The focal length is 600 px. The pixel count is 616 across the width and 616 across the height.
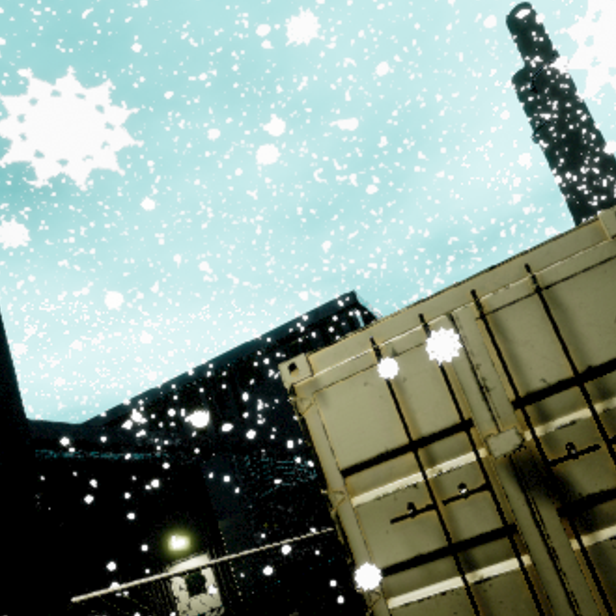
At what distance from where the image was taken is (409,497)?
379 centimetres

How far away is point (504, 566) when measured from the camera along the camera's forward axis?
3.46 m

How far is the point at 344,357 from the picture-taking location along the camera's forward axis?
422 cm

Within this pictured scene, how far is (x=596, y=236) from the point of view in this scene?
377 cm

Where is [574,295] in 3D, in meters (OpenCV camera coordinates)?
(1.67, -0.06, 3.73)

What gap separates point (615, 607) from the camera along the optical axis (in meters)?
3.16

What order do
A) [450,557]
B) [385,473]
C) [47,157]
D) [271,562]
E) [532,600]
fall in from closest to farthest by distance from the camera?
[47,157] < [532,600] < [450,557] < [385,473] < [271,562]

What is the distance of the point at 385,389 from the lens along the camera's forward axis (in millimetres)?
4043

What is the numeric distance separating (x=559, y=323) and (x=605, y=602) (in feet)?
5.55

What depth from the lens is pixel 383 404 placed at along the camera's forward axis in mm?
4021

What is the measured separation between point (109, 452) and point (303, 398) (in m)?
21.9

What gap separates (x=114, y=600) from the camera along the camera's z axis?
17986 mm

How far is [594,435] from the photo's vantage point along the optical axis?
346cm

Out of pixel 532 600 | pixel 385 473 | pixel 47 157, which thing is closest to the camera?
pixel 47 157

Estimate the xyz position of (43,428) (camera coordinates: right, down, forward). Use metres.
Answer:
(-9.68, 4.54, 21.99)

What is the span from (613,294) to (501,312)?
0.67 m

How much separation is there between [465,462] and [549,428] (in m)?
0.56

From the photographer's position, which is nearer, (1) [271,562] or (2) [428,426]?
(2) [428,426]

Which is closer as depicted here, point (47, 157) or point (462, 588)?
point (47, 157)

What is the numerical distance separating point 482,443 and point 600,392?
773 mm

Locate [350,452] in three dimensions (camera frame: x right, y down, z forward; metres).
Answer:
(0.29, 1.02, 4.02)

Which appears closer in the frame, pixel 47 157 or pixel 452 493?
pixel 47 157

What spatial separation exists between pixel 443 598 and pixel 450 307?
191 cm
